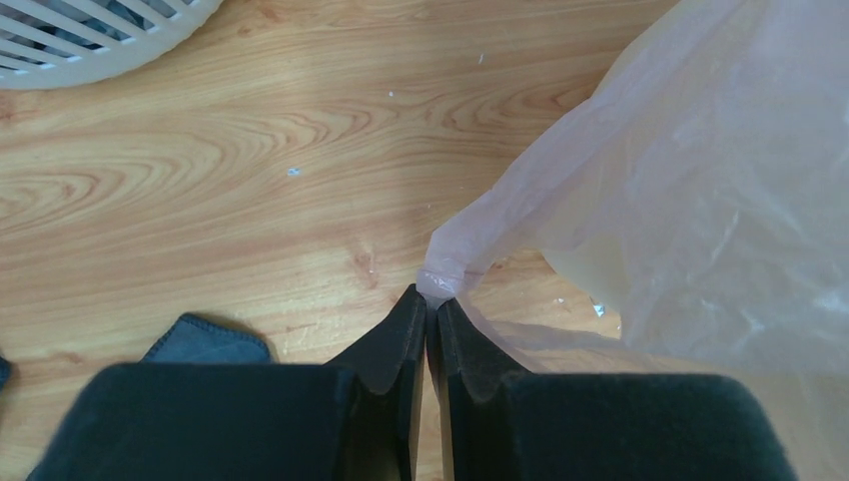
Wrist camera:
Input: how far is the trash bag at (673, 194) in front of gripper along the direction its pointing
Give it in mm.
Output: 127 mm
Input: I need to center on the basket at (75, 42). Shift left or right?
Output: left
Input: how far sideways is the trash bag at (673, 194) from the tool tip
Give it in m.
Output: right: 0.156 m
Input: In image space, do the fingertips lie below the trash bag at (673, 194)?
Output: yes
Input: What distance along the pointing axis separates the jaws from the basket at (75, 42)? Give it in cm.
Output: 11.5 cm
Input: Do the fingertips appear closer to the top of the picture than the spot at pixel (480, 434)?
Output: yes
